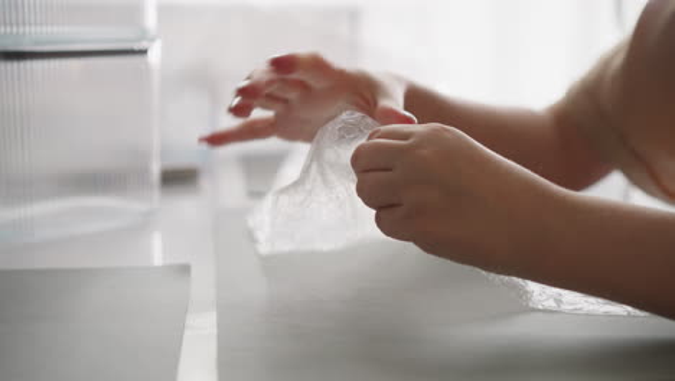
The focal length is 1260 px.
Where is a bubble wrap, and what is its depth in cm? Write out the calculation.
Position in the image: (352, 221)
Edge pixels: (283, 186), (643, 313)
Size in pixels = sqrt((643 - 283)^2 + (313 - 186)^2) = 382 px
Actual size ≈ 29.0 cm
Depth = focal length * actual size / size in pixels = 1260 * 29.0 / 382 = 95.7 cm
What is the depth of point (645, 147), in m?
1.034
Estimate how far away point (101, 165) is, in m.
1.098
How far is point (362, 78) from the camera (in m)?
1.071
